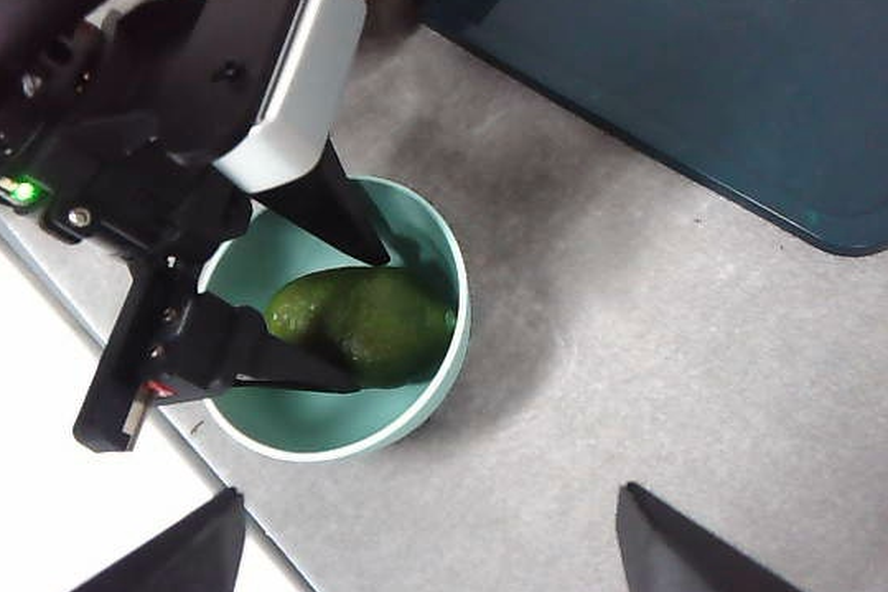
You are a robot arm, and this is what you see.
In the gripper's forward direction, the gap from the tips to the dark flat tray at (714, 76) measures 24.5 cm.
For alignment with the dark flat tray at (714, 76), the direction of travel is right.
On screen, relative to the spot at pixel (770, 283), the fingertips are lower.
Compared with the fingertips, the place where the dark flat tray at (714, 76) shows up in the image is higher.
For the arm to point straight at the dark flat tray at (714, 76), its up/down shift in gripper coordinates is 5.7 cm up.
